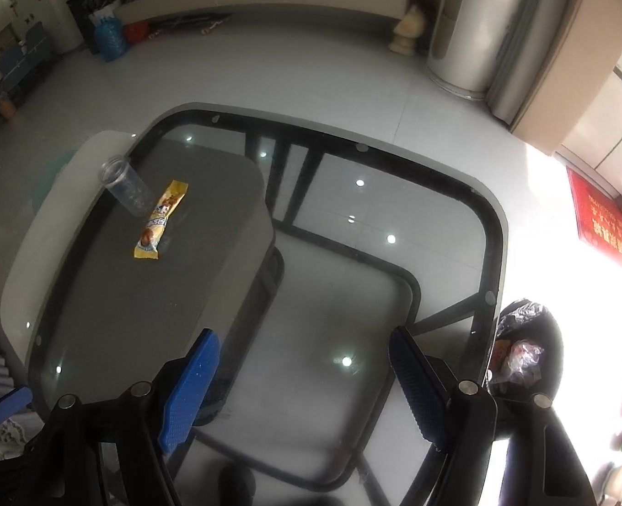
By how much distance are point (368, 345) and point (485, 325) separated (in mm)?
452

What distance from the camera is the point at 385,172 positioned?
1.446 feet

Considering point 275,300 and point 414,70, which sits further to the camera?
point 414,70

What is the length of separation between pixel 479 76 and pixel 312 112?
90.8 centimetres

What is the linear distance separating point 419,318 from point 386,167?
48.4cm

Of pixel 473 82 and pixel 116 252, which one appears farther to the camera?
pixel 473 82

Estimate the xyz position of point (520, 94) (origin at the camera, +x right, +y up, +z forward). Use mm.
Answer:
(987, 751, 889)

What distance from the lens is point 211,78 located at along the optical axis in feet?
4.123

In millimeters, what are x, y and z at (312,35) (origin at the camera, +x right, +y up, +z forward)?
(20, 1387, 1405)

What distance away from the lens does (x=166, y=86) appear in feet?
4.194

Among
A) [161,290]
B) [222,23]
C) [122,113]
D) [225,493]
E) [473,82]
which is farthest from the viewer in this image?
[222,23]

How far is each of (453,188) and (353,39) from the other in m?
1.562

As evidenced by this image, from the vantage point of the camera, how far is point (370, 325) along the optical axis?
75.2 centimetres

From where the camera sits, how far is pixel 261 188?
444mm

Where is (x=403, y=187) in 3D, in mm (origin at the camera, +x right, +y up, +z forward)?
(165, 116, 473)

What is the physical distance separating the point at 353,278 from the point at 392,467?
573 millimetres

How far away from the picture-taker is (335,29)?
1438 millimetres

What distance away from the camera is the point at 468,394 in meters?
0.070

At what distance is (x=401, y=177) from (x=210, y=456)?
82.9cm

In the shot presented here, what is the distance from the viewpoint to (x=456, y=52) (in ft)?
3.195

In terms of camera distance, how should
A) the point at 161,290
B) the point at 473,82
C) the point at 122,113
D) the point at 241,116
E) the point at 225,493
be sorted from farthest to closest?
1. the point at 122,113
2. the point at 473,82
3. the point at 225,493
4. the point at 241,116
5. the point at 161,290

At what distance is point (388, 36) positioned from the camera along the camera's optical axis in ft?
4.585

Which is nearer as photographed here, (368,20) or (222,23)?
(368,20)
